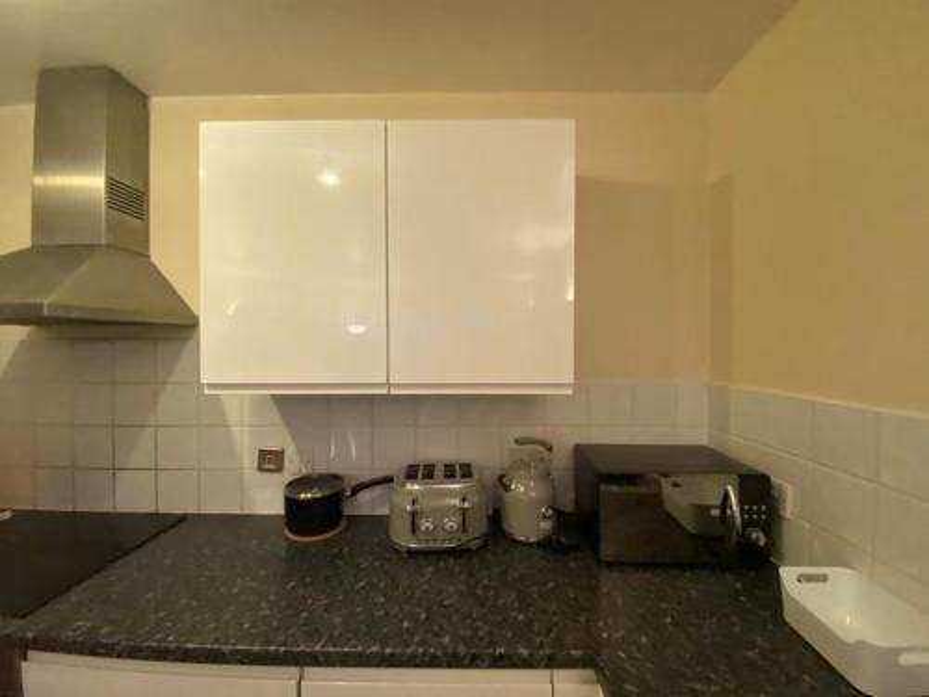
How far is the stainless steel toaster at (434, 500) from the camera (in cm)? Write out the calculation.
Opposite edges: (388, 508), (491, 508)
True size ≈ 26.9 cm
Apparent size = 491 − 388 = 103 px
Focal length ≈ 410 px
Depth = focal length × true size / apparent size = 410 × 26.9 / 103 = 107.1 cm
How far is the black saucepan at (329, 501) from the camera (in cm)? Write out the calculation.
Opposite edges: (286, 483), (392, 483)
True size ≈ 30.6 cm
Apparent size = 392 − 286 = 106 px
Depth = focal length × true size / apparent size = 410 × 30.6 / 106 = 118.4 cm
